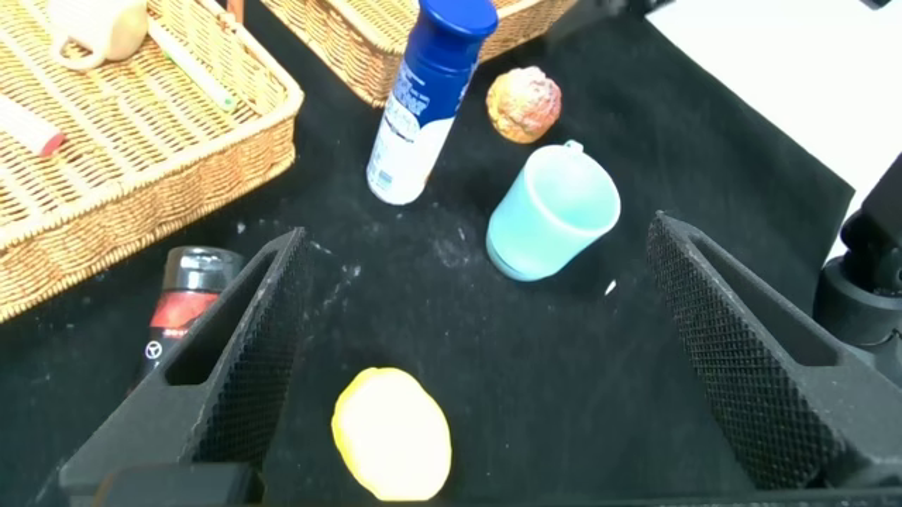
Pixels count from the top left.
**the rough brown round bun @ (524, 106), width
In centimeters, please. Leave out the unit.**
7.7

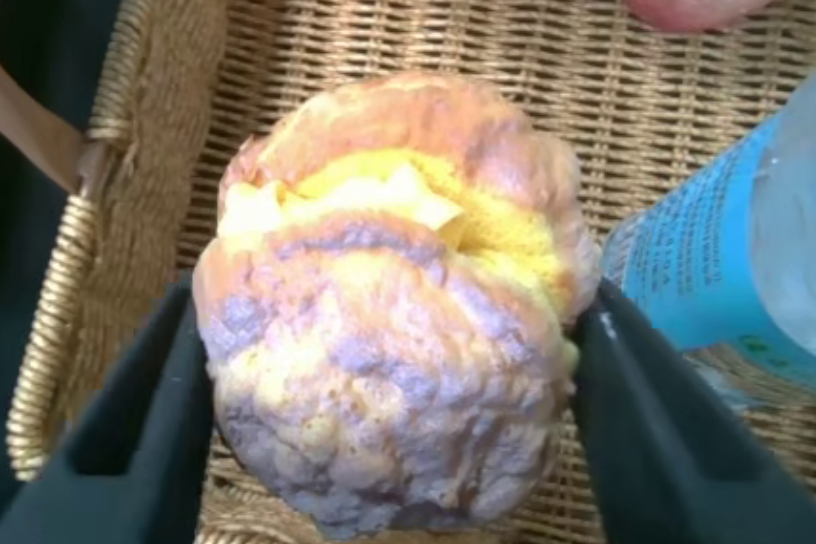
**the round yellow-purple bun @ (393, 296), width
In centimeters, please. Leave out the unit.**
6.2

